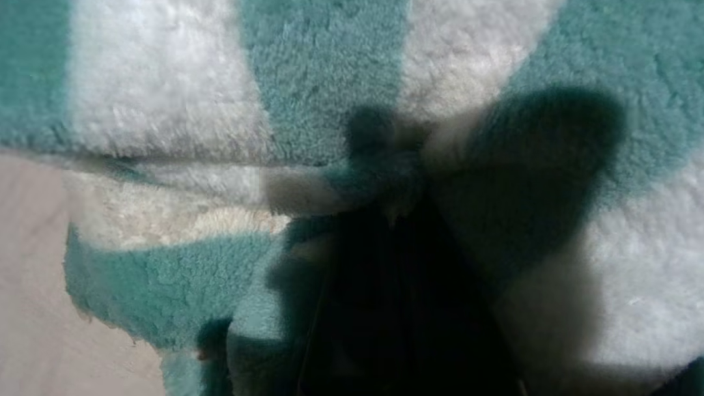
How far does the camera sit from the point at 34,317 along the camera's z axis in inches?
5.98

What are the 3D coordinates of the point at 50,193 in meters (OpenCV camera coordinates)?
(-0.108, -0.002, 0.150)

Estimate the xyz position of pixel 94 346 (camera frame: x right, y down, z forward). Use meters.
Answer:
(-0.092, 0.053, 0.149)

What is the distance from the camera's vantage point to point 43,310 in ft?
0.497

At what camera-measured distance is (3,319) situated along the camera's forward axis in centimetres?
15.4

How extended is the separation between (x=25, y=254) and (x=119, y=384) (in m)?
0.059

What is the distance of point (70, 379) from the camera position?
0.150 metres

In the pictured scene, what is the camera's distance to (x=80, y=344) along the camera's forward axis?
15.0 centimetres

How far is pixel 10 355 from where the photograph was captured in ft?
0.504

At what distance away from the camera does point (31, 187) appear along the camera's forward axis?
0.496 ft

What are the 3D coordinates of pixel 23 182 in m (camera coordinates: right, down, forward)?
(-0.119, -0.006, 0.152)

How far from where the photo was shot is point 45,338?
0.152 meters

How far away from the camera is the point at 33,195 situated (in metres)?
0.151
